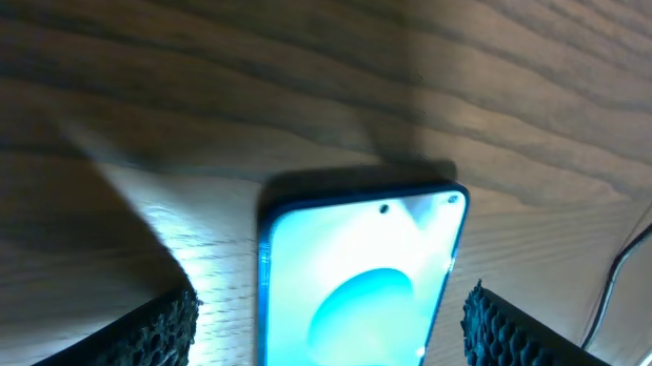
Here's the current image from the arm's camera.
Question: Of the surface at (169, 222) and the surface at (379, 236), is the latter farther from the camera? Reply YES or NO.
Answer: YES

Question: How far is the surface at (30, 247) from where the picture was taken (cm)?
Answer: 7

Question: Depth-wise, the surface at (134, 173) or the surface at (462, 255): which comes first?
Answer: surface at (134, 173)

